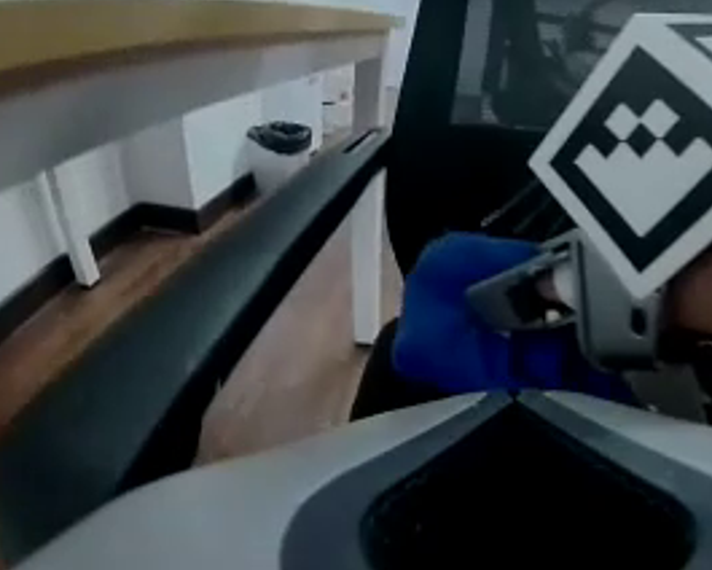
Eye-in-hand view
the cloth at column 455, row 315 depth value: 0.240 metres
depth at the spot at pixel column 248, row 428: 0.905 metres
foreground pick, the spot at pixel column 132, row 283 vs the spot at pixel column 466, row 385: the spot at pixel column 466, row 385
the spot at pixel column 197, row 162 ↔ the cloth at column 455, row 315 distance: 1.398 metres
the spot at pixel column 173, row 36 observed depth: 0.196 metres
